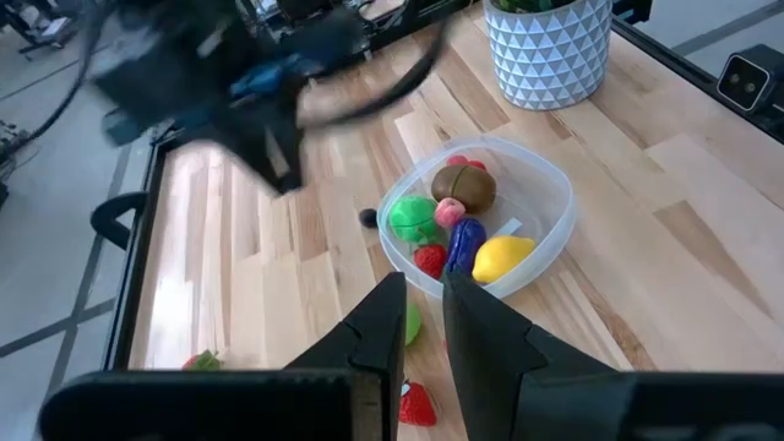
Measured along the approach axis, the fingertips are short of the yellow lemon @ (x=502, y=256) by 203 mm.
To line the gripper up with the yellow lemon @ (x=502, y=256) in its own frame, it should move 78 mm right and 82 mm down.
